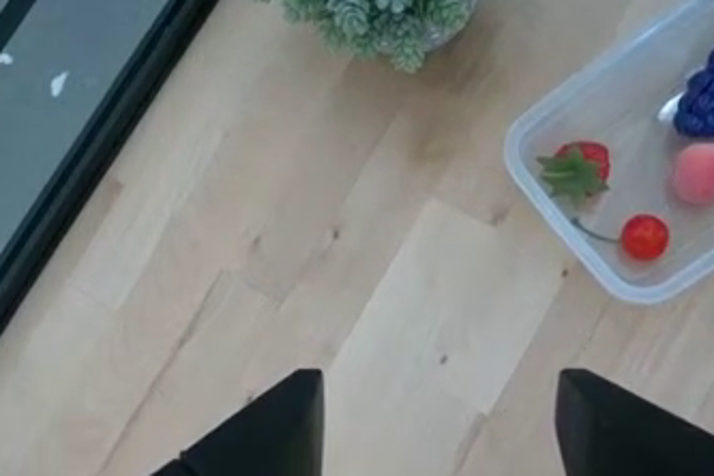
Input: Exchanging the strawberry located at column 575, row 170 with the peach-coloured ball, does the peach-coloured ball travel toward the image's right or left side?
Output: Left
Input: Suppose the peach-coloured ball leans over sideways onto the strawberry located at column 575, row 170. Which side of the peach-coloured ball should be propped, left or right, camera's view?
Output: Left
